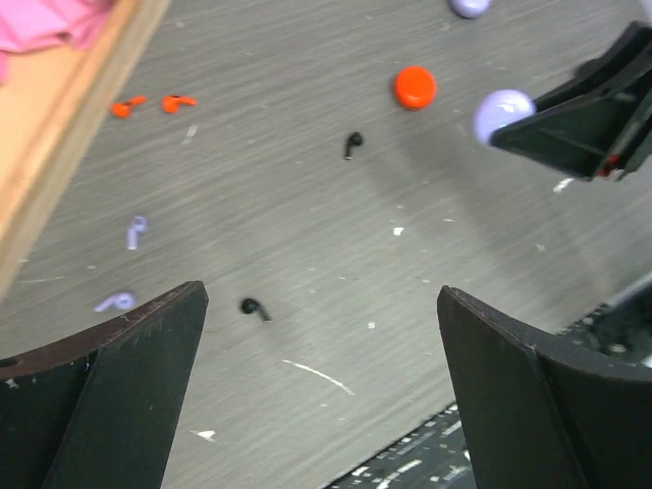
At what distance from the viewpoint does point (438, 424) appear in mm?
416

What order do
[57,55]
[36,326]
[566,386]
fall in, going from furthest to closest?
[57,55], [36,326], [566,386]

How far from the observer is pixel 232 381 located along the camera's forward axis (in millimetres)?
379

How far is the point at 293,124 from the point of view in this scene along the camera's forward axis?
1.413ft

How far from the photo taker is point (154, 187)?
1.276 feet

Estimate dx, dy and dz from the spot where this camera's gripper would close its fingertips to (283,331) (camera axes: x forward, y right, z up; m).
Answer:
(0.247, -0.040, -0.068)

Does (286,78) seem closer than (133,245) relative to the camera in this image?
No

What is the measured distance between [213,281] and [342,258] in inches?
5.23

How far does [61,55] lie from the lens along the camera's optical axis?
0.382m

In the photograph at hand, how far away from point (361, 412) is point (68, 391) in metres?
0.368

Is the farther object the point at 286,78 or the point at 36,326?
the point at 286,78

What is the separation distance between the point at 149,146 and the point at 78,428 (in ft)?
1.213

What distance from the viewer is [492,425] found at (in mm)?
101

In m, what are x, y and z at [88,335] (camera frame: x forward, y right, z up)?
(0.093, -0.056, -0.021)

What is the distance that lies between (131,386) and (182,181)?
1.088ft

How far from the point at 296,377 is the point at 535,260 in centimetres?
31.0

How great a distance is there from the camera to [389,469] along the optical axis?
0.397 meters

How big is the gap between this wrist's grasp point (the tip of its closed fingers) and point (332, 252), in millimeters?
270

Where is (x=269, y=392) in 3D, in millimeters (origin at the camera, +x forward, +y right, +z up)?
(385, -55, -141)

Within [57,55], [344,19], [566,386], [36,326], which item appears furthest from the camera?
[344,19]

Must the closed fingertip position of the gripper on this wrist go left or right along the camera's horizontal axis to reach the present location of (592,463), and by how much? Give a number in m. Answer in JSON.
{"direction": "right", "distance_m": 0.047}

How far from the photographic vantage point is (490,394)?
0.102m

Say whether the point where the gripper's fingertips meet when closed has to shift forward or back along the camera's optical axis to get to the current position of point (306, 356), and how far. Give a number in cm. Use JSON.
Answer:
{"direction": "forward", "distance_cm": 24.8}

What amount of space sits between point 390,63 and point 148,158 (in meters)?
0.293

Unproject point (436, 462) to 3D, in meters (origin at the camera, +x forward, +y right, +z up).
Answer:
(0.408, 0.114, -0.223)

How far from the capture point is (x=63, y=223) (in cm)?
36.6
